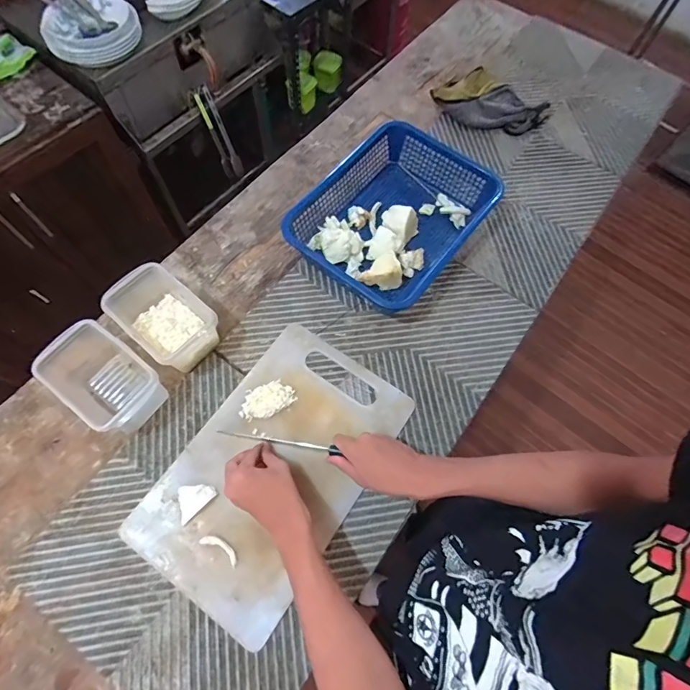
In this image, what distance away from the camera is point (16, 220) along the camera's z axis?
1014mm

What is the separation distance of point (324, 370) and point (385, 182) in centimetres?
39.9

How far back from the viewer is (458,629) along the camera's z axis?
38.6cm

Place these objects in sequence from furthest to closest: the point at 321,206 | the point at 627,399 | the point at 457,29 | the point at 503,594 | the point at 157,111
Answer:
the point at 627,399 → the point at 157,111 → the point at 457,29 → the point at 321,206 → the point at 503,594

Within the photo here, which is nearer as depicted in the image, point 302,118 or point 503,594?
point 503,594

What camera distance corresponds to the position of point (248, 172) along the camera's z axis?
5.262 ft

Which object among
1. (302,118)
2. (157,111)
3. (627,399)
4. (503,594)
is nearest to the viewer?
(503,594)

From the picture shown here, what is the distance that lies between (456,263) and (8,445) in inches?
30.89

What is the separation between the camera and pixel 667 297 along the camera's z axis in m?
1.944

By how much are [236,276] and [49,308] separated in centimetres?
85.4

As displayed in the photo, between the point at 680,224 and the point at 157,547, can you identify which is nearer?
the point at 157,547

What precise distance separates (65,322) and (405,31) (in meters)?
1.817

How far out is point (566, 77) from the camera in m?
0.960

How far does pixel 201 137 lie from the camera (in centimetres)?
137.0

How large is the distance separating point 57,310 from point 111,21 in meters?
0.789

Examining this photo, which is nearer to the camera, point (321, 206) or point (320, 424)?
point (320, 424)

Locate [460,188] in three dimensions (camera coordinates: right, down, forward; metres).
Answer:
(0.217, -0.294, 0.767)

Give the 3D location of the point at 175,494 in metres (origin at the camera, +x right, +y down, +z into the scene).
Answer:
(-0.240, 0.211, 0.578)

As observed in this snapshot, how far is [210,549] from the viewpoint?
0.555m

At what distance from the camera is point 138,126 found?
115.4 centimetres

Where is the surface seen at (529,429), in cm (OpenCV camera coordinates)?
(72.7, 33.3, 160.9)

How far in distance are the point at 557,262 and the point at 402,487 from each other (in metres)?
0.534

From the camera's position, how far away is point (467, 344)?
2.287 feet
